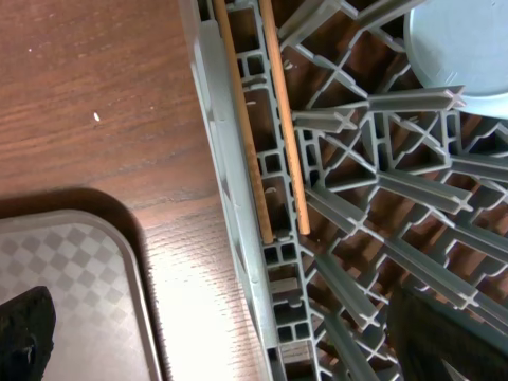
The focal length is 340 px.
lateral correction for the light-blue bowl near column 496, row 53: right
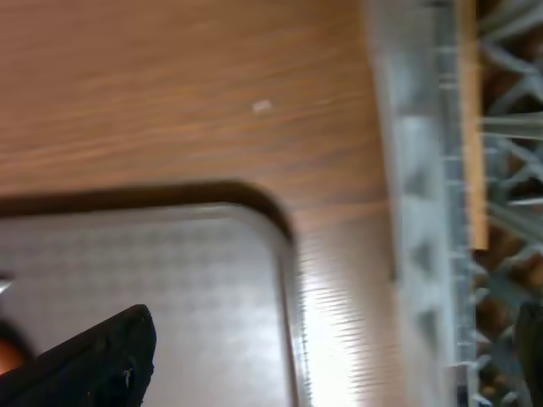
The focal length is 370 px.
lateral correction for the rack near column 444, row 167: right
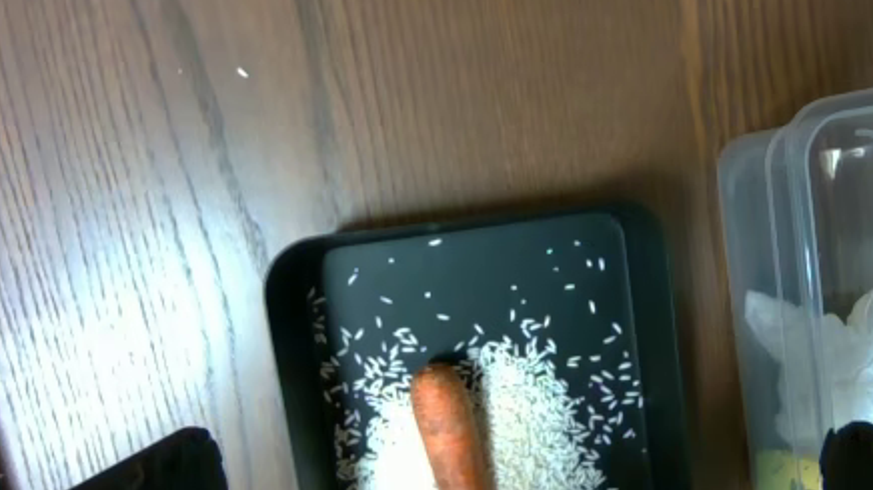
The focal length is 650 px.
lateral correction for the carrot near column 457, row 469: left
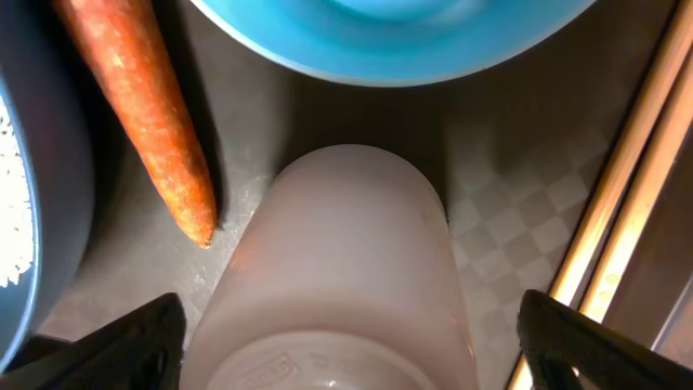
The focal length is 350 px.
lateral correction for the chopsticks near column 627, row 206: right
